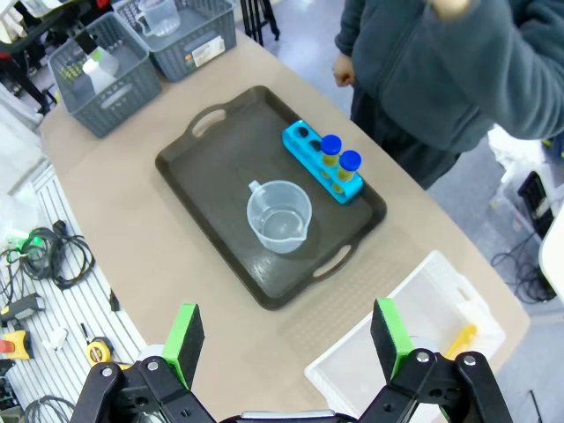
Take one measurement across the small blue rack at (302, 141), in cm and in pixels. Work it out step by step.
Actual span: about 17.4 cm
Edge pixels: (288, 127), (355, 195)
Span in pixels = sqrt((355 - 288)^2 + (195 - 127)^2) = 95 px
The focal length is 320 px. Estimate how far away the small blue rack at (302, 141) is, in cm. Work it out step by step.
Distance = focal length * actual span / span in pixels = 320 * 17.4 / 95 = 58.6 cm
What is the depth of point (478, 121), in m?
0.500
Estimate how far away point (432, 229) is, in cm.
56.8
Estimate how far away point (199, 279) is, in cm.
56.1
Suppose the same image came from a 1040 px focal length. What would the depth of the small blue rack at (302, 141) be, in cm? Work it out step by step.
Distance = focal length * actual span / span in pixels = 1040 * 17.4 / 95 = 190.5 cm
